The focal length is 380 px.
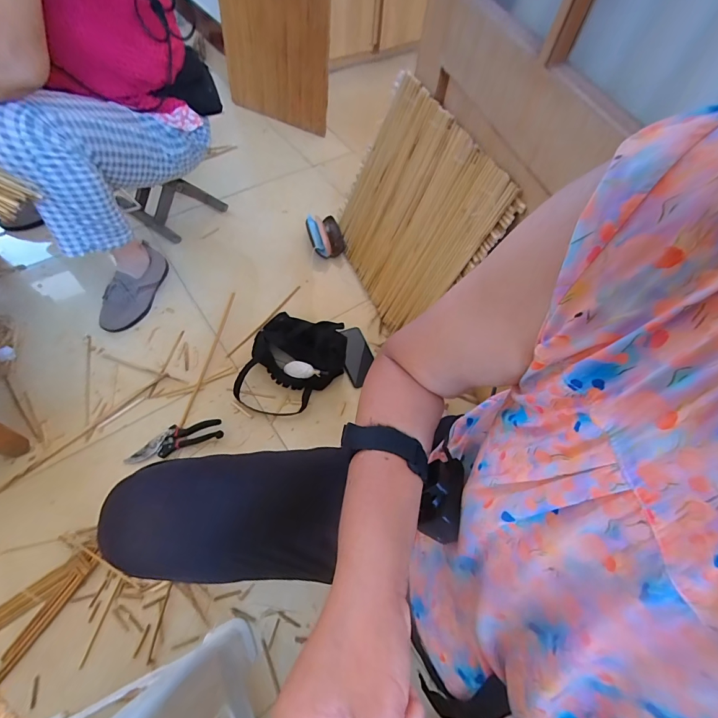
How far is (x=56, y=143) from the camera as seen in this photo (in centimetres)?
62.4

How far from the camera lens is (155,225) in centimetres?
109.6

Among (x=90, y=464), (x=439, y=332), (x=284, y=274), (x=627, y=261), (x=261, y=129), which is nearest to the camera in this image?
(x=627, y=261)

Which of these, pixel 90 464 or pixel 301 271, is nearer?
pixel 90 464

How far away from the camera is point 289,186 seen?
130.0 centimetres

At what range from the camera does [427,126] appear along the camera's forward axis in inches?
32.32

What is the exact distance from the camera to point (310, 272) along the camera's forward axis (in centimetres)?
110.7

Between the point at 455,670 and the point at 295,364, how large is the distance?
0.625m

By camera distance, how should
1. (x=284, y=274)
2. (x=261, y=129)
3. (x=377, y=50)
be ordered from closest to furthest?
1. (x=284, y=274)
2. (x=261, y=129)
3. (x=377, y=50)

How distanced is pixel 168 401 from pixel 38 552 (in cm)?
34.1

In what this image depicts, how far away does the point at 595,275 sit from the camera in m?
0.186

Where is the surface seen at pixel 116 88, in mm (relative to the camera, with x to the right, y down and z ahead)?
(-478, -533, 746)

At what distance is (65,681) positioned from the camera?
1.998 feet

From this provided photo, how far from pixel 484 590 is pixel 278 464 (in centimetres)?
21.8

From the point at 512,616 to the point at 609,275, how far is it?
0.246 meters

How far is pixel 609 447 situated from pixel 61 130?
0.872m

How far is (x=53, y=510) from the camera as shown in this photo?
724mm

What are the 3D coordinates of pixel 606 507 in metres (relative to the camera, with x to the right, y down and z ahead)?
(0.131, 0.079, 0.200)

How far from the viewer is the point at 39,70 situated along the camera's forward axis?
54.4 cm

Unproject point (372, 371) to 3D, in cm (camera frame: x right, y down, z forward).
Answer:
(1.2, 1.2, 36.8)

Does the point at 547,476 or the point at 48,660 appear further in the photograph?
the point at 48,660

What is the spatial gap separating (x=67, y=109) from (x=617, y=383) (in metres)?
0.888

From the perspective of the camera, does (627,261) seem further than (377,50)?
No
